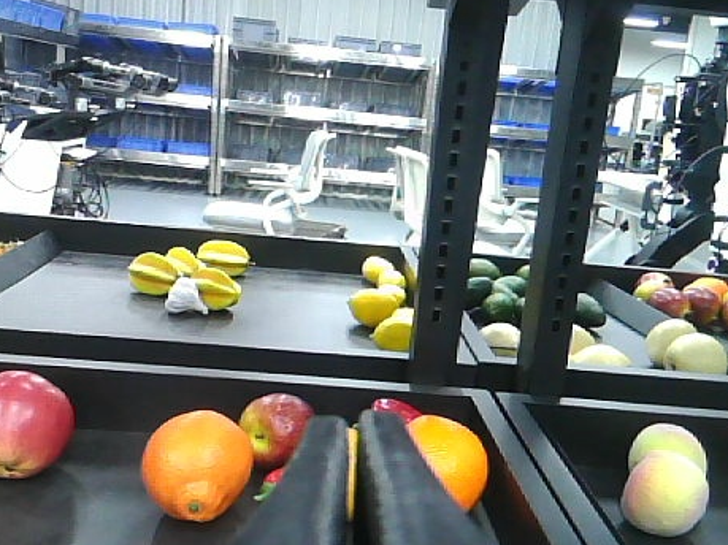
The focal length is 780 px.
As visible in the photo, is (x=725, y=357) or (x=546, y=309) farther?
(x=725, y=357)

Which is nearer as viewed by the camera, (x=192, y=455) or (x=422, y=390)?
(x=192, y=455)

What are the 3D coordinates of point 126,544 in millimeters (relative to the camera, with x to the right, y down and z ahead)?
(-190, 217, 629)

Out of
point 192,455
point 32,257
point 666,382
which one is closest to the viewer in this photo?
point 192,455

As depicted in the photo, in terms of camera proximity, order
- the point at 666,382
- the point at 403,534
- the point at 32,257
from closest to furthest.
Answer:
the point at 403,534
the point at 666,382
the point at 32,257

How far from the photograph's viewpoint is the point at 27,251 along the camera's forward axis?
4.583 ft

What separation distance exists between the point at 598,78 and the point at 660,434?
367 millimetres

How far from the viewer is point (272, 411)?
75.5 cm

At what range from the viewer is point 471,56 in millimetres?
794

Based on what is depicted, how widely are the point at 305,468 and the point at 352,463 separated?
0.066 feet

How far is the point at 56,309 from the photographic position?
1.192 meters

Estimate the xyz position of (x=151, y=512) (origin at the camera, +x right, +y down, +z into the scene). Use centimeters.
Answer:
(-18.3, 20.7, 67.9)

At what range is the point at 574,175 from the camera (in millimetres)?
824

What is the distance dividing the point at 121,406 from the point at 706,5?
3.145 feet

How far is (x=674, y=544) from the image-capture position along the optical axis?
72.0 centimetres

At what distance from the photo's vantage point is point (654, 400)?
0.961 metres

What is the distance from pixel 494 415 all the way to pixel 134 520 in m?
0.358

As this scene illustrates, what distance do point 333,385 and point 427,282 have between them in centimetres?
14.8

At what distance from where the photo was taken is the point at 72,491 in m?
0.698

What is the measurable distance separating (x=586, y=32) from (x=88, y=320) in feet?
2.584

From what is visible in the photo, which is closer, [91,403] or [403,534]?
[403,534]

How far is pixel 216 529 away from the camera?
66.4 cm

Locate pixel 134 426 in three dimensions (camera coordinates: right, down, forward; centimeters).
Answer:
(-24.1, 16.3, 82.5)
